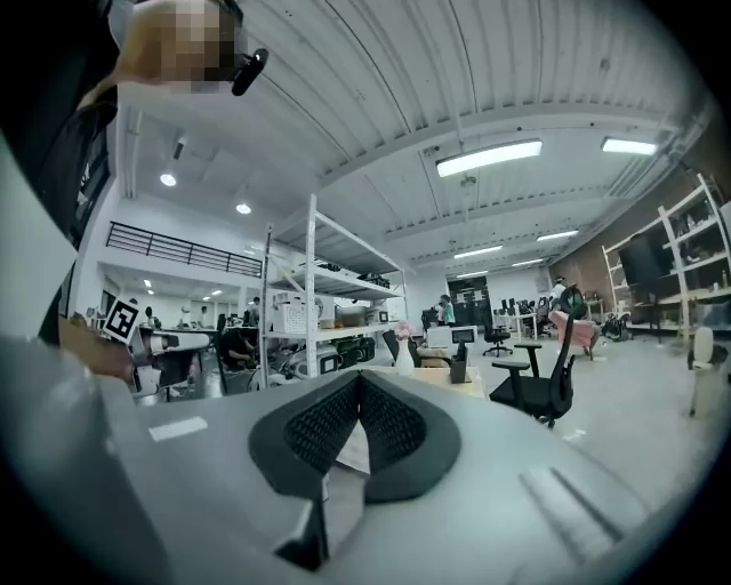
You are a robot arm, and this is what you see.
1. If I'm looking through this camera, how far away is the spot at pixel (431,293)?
The depth is 5.15 meters.
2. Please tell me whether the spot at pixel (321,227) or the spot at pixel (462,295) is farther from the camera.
The farther one is the spot at pixel (462,295).
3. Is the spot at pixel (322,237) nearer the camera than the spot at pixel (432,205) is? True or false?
True.
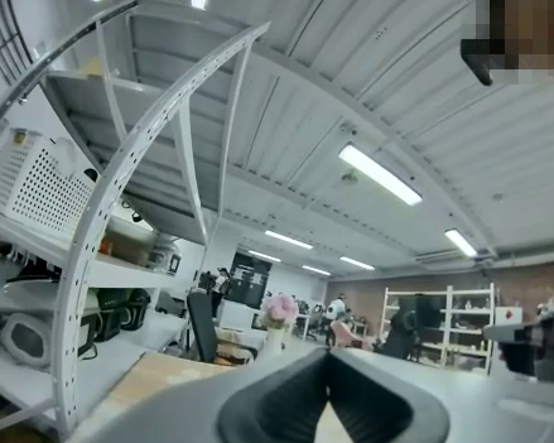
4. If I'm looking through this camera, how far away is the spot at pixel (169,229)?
The depth is 1.77 meters.
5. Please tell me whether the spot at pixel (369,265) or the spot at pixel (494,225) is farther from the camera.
The farther one is the spot at pixel (369,265).
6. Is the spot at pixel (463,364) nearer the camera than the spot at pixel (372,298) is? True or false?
True.
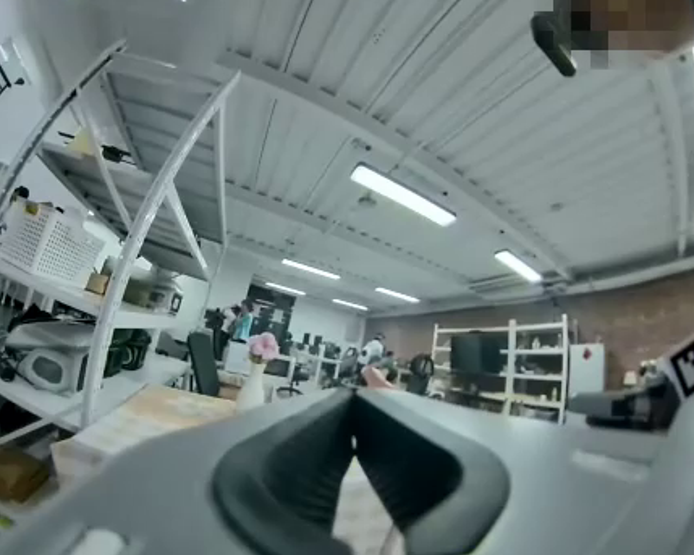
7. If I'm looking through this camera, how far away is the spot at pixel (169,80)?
The depth is 0.68 meters.
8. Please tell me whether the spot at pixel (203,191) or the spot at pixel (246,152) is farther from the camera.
The farther one is the spot at pixel (246,152).
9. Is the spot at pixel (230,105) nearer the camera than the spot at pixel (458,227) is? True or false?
True.
